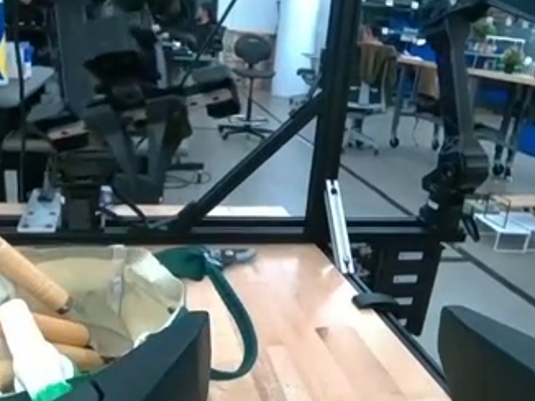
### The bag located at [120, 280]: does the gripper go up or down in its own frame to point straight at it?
Down.

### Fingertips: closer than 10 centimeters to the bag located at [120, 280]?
Nope.

